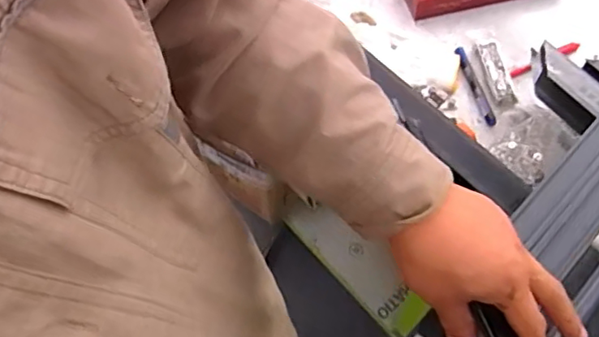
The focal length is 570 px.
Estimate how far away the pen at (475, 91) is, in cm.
90.3
